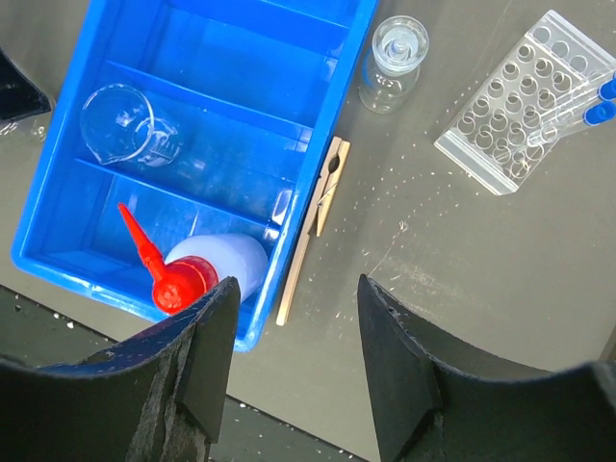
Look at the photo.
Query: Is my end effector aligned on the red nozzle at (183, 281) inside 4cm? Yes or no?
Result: No.
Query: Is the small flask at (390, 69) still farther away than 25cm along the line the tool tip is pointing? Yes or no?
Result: No.
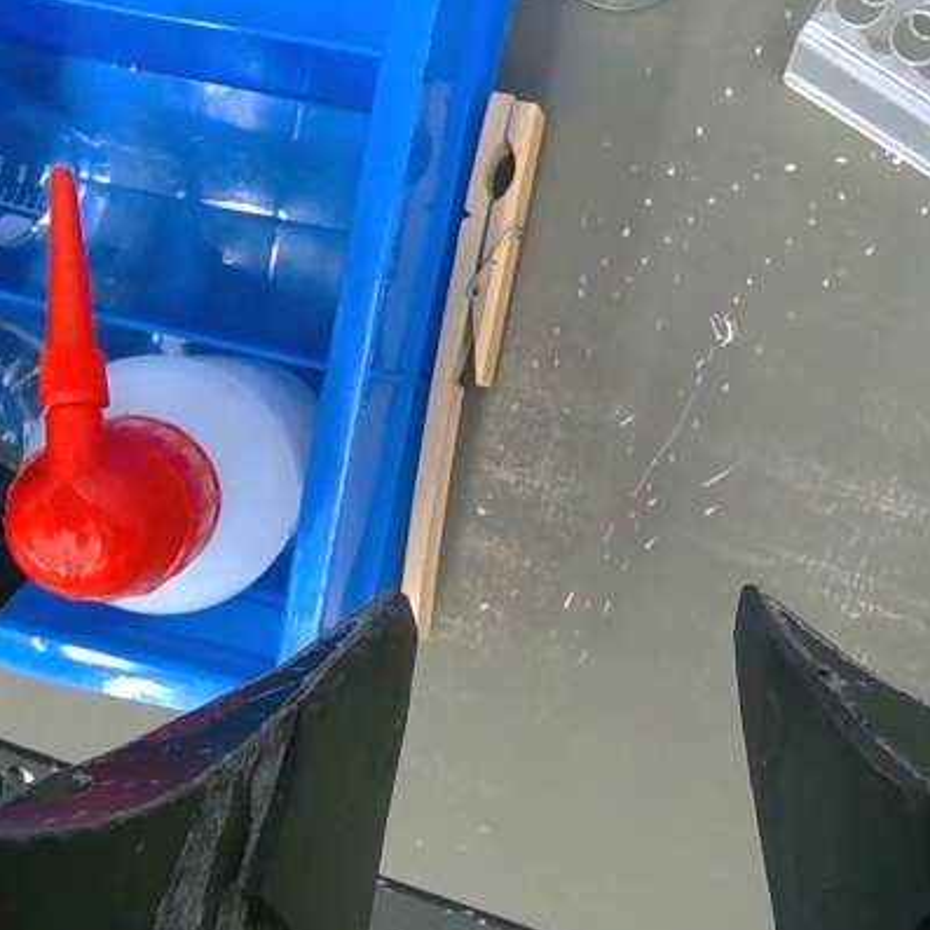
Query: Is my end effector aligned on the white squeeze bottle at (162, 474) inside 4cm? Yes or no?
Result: No.
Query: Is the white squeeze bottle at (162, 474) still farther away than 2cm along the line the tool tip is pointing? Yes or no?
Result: Yes.
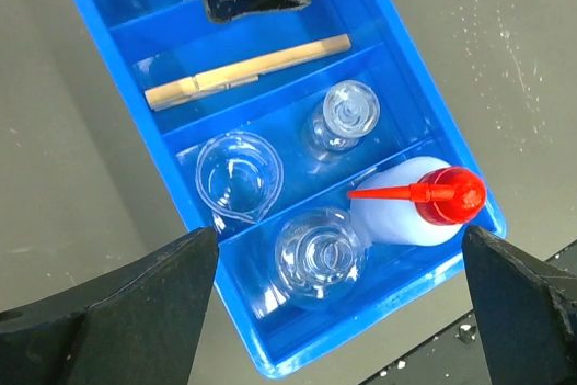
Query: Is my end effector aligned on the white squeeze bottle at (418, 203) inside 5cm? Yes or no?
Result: No.
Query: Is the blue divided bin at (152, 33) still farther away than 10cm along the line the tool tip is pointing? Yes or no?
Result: Yes.
